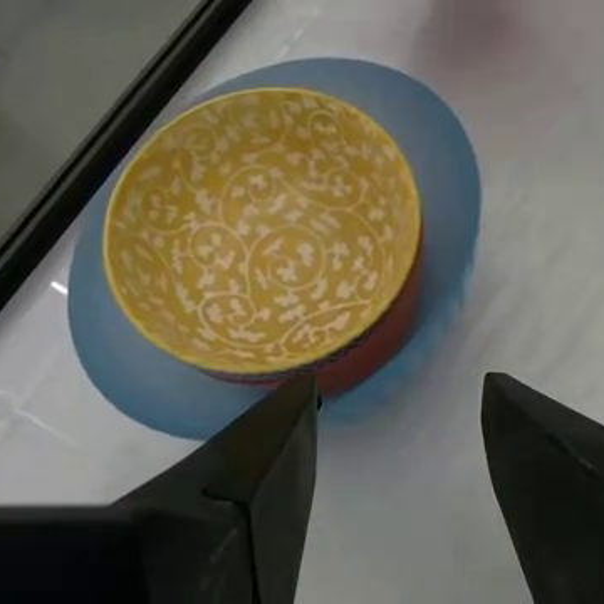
L/R offset to the yellow patterned bowl at (260, 227) from the tips, in cm? Answer in JSON. Use signs: + is left.

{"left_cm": 5.0}

would 5.1 cm of forward travel leave the gripper short of the light blue bowl at (450, 185)
Answer in JSON.

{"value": true}

How far is the light blue bowl at (450, 185) laterally from where the fingertips are, in cm? Answer in JSON. Count left as positive.

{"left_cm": -2.3}

The distance from the gripper fingertips to the orange-red bowl at (388, 341) is what, in cm? Answer in JSON.

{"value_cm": 7.5}

